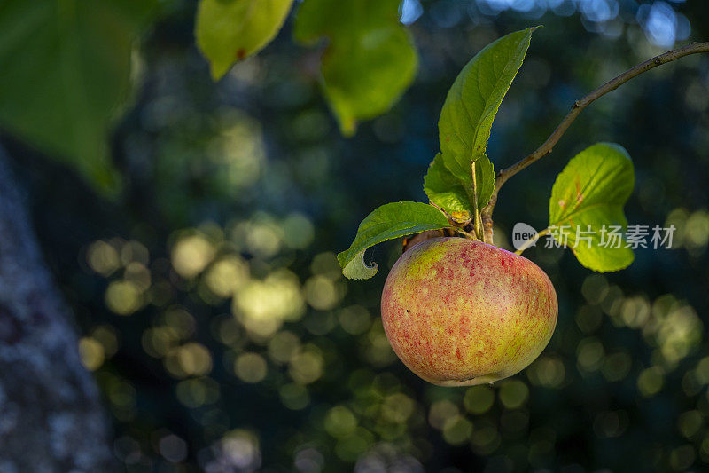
| the spot at column 395, row 62/the green leaf seen at column 479, row 99 farther from lens | The spot at column 395, row 62 |
| the apple seen at column 466, row 311 observed depth | 0.380 m |
| estimated depth of the thin twig seen at column 475, row 203 | 0.390 m |
| est. distance the green leaf seen at column 479, row 99 to the thin twig seen at column 475, row 203 | 0.049 m |
| camera-to-spot at column 405, row 54 distance | 0.513 m |
| estimated depth of the spot at column 56, row 21 | 0.268 m |
